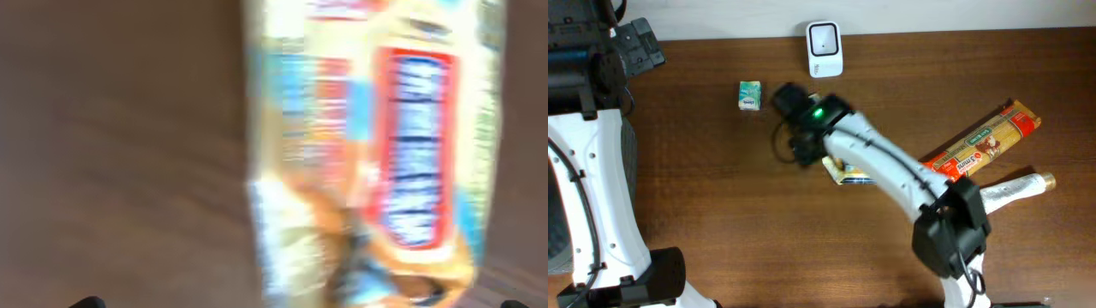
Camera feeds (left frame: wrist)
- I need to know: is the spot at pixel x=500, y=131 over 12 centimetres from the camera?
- yes
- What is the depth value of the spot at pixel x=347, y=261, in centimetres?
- 18.8 centimetres
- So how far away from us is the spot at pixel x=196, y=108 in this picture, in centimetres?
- 20.9 centimetres
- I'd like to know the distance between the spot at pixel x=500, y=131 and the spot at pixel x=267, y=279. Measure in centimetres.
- 15.1 centimetres
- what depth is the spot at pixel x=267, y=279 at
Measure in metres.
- 0.224 metres
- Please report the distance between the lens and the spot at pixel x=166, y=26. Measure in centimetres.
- 20.2 centimetres
